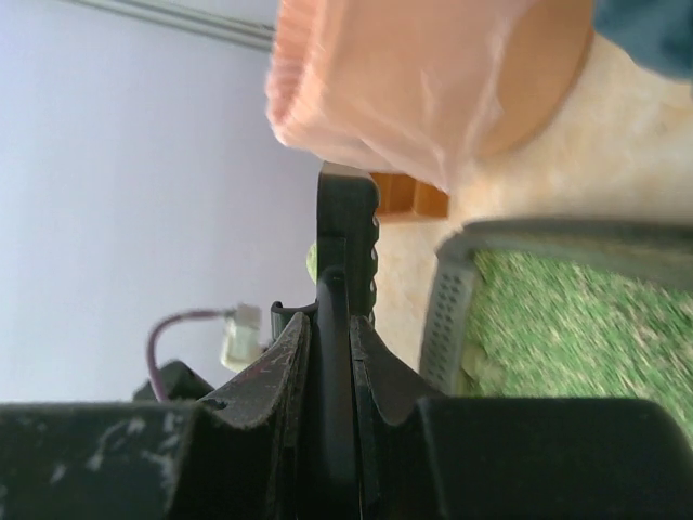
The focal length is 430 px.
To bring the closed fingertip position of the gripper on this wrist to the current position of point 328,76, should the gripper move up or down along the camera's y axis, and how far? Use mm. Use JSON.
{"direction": "up", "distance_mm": 159}

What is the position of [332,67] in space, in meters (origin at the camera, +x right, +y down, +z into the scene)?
(-0.010, -0.144, 0.310)

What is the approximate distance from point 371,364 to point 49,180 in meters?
0.796

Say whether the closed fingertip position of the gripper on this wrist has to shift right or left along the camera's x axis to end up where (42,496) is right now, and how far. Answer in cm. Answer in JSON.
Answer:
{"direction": "left", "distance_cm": 1.7}

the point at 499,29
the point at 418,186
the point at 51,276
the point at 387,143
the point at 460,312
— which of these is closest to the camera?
the point at 499,29

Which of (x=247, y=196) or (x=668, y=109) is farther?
(x=247, y=196)

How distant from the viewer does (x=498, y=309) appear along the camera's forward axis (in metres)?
0.415

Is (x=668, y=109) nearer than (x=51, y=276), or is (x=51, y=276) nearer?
(x=668, y=109)

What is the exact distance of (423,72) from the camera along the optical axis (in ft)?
1.035

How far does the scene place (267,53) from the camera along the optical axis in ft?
2.643

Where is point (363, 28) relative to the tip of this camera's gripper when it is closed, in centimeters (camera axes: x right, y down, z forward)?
(1.5, -18.4, 14.5)

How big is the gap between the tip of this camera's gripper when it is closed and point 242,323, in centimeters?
25.3

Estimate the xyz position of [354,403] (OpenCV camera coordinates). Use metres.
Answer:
(0.002, 0.032, 0.097)

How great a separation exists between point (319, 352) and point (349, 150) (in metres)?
0.311

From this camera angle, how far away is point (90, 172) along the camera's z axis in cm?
71.7

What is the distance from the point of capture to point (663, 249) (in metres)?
0.214

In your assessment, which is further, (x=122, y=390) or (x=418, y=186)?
(x=122, y=390)

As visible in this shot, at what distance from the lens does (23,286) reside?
689 millimetres

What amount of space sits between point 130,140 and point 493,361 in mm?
686

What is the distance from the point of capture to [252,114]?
803mm

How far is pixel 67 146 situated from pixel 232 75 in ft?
1.016

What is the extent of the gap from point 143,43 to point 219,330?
529 millimetres

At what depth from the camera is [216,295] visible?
2.616 ft

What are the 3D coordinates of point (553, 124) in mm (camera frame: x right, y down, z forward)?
(200, -135, 406)

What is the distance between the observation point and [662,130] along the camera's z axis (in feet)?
1.015

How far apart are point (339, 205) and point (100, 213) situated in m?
0.693

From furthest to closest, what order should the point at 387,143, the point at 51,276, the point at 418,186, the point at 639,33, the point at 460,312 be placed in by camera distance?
the point at 51,276 > the point at 418,186 > the point at 460,312 > the point at 387,143 > the point at 639,33
